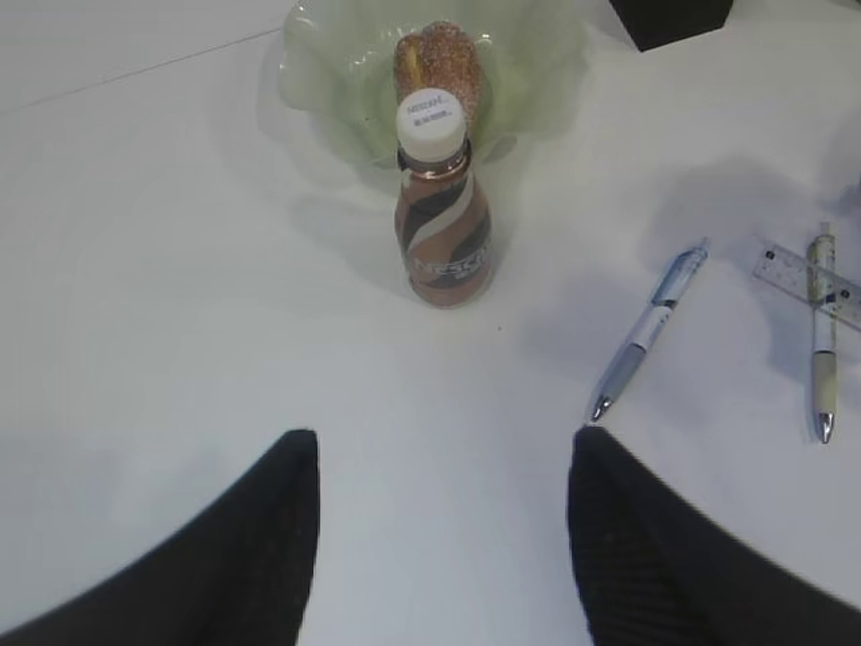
Prompt: What's the remaining forward stroke to the bottle?
Response: ~23.9 cm

Prompt: side-to-side offset of the bottle from fingertips
Response: Right 0.3 cm

